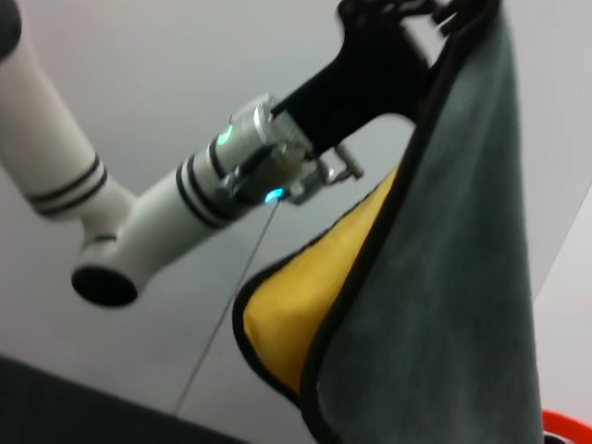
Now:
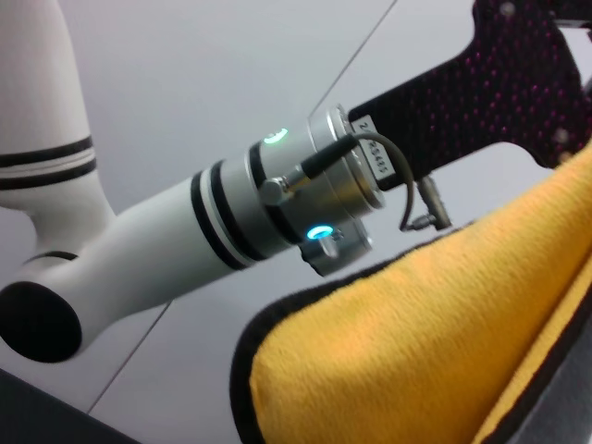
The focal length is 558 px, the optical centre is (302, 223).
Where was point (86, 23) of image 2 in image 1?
[112, 86]
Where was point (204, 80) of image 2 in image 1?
[220, 112]
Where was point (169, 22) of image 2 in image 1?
[181, 69]
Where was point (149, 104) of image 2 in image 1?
[177, 143]
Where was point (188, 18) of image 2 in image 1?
[196, 62]
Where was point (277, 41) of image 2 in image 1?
[277, 64]
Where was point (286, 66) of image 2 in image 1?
[289, 84]
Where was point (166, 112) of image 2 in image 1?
[193, 147]
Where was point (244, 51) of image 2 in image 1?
[250, 80]
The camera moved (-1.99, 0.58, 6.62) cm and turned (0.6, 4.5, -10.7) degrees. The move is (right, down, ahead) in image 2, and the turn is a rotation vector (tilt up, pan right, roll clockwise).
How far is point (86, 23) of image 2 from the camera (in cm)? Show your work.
In image 1: (112, 86)
Lens distortion: small
With the camera's turn undone = (112, 86) rotated by (-0.6, -4.5, 10.7) degrees = (92, 50)
Parallax in y = 50 - 23 = 27 px
Pixels from centre = 50 - 223 = -173 px
Depth = (focal length * move down - pixels from centre * move ahead) / parallax = (558 * 0.58 - (-173) * 6.62) / 27 = (323.64 - (-1145.26)) / 27 = 1468.9 / 27 = 54.4 cm
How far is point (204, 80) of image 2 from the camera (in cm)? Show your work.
In image 1: (220, 112)
Lens distortion: small
With the camera's turn undone = (220, 112) rotated by (-0.6, -4.5, 10.7) degrees = (197, 99)
Parallax in y = 99 - 80 = 19 px
Pixels from centre = 99 - 223 = -124 px
Depth = (focal length * move down - pixels from centre * move ahead) / parallax = (558 * 0.58 - (-124) * 6.62) / 19 = (323.64 - (-820.88)) / 19 = 1144.52 / 19 = 60.2 cm
